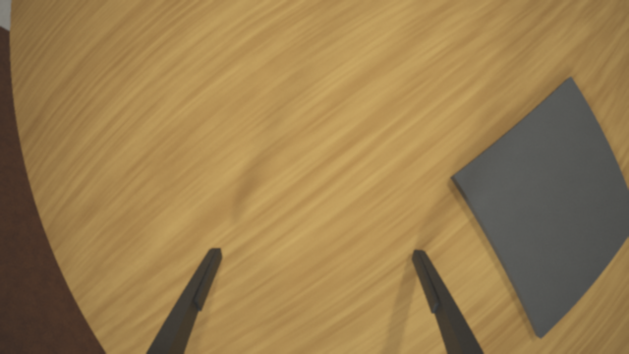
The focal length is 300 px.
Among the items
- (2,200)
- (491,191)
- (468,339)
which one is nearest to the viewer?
(468,339)

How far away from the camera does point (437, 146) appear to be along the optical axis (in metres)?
0.107

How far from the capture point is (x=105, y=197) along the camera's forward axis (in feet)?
0.384

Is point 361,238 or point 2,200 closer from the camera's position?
point 361,238

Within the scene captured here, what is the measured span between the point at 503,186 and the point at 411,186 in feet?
0.122

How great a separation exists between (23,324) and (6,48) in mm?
676

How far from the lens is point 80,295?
11.4cm

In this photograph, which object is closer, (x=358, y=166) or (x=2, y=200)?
(x=358, y=166)

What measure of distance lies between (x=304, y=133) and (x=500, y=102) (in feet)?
0.272

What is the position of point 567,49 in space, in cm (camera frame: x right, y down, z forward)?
(12.9, -6.5, 10.5)

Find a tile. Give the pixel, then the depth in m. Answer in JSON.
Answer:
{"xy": [549, 204], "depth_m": 0.096}

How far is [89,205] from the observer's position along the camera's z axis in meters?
0.118

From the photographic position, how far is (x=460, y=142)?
0.106m

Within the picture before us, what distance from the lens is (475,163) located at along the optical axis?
101mm

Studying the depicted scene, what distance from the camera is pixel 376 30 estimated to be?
11.4 centimetres

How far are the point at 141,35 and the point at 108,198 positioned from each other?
0.082 meters

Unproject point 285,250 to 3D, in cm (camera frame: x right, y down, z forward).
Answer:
(-1.1, 2.7, 10.8)

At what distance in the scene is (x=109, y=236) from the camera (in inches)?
4.53
